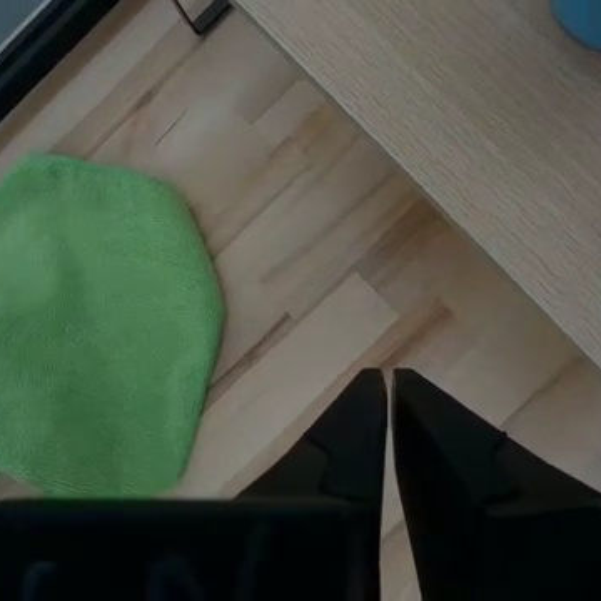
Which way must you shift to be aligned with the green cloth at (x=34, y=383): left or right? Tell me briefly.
Confirmed: left.
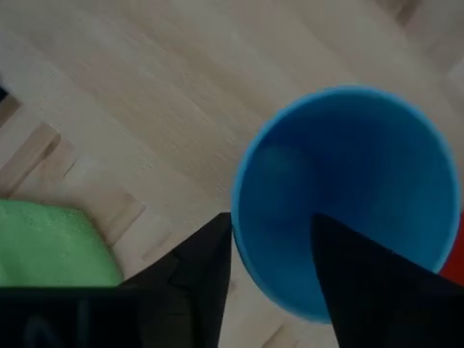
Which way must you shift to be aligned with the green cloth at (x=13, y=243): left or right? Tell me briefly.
Confirmed: left.
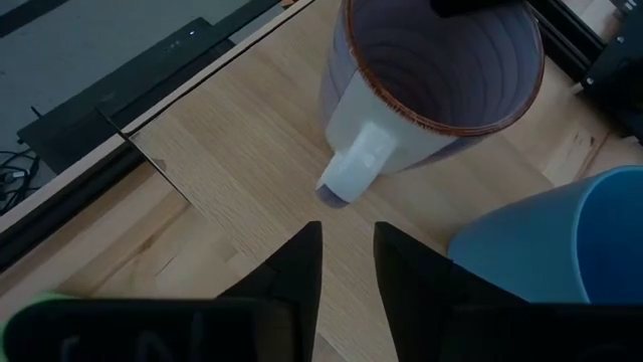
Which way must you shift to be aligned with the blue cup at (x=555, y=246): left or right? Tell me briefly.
Confirmed: right.
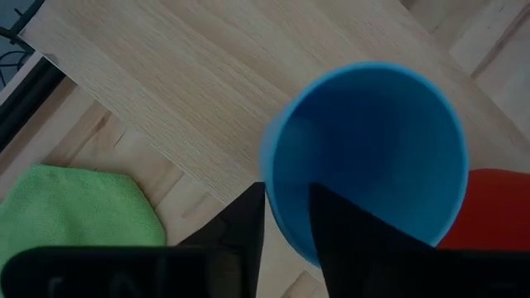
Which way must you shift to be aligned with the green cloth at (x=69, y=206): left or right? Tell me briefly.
Confirmed: left.
